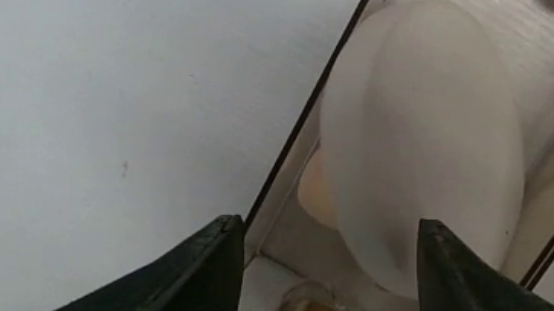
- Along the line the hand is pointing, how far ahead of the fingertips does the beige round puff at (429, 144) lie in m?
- roughly 0.024m
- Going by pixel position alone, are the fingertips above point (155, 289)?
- yes
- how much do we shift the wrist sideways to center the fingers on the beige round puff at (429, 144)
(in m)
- 0.027m to the right
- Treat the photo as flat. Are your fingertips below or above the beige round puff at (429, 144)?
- below
